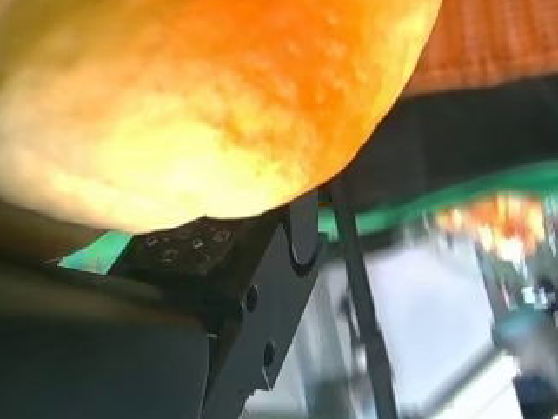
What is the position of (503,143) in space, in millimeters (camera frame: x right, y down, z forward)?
(295, -89, 918)

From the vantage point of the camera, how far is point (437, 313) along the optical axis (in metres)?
2.024

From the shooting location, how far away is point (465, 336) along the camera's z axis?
2.025 meters

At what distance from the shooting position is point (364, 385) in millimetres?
1500

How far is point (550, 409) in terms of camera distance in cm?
608.6

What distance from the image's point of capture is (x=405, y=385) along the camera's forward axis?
1.970 metres

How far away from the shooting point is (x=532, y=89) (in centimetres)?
92.8

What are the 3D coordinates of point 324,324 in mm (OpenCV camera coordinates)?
(102, 266, 1638)

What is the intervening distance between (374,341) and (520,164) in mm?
309

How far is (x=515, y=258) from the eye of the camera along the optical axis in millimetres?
1008

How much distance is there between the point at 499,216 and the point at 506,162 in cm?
9.6

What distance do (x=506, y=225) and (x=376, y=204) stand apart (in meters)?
0.207

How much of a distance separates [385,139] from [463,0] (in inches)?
21.01

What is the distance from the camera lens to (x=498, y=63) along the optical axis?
378 mm

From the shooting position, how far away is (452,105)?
914 mm

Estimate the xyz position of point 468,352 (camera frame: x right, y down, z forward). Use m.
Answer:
(0.531, 0.399, 2.014)

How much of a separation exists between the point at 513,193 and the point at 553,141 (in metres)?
0.090
